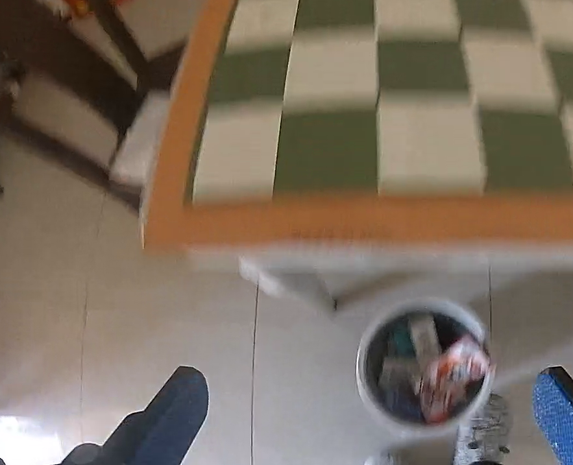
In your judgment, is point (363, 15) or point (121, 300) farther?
point (121, 300)

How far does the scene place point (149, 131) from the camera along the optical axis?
28.99 inches

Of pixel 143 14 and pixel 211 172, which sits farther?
pixel 143 14

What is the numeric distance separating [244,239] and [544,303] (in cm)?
85.5

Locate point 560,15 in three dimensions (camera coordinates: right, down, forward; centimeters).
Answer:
(24.5, -21.6, 27.1)

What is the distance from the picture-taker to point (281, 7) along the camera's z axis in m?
0.33

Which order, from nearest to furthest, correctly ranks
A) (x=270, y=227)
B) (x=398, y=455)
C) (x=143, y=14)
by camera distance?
(x=270, y=227) → (x=398, y=455) → (x=143, y=14)

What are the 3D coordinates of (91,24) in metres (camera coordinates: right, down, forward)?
(-1.078, -1.071, 1.705)

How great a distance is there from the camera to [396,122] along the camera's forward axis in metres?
0.26

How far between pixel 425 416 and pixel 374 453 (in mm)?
261

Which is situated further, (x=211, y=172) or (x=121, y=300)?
(x=121, y=300)

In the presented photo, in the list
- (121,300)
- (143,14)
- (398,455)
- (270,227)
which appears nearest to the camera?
(270,227)

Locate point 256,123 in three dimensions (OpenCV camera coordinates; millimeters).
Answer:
(-24, -80, 288)

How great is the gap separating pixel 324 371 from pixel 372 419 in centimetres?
15.6

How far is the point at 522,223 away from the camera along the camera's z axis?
22.1cm

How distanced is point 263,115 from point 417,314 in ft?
1.69

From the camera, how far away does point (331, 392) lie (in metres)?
0.86

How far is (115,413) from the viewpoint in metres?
0.99

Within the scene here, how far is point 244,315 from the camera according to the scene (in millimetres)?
961

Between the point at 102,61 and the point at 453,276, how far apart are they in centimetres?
90.0

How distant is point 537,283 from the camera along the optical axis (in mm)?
820

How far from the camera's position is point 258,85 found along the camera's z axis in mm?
300

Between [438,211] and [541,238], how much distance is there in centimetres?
7.0
